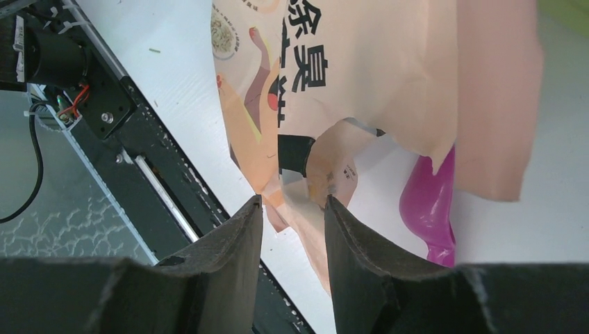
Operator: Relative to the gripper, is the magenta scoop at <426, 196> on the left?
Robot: no
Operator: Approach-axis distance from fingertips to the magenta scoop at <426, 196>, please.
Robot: 2.3 inches
